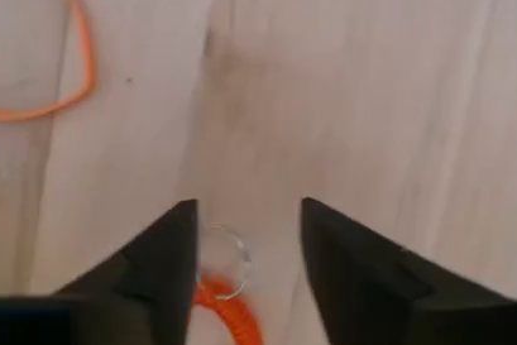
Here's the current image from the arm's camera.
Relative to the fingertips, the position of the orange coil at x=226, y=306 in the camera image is lower.
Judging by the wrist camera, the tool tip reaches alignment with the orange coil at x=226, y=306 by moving down.
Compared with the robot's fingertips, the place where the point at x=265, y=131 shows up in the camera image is higher.
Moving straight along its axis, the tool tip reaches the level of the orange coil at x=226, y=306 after 0.020 m.
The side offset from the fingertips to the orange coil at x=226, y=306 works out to 0.006 m left.
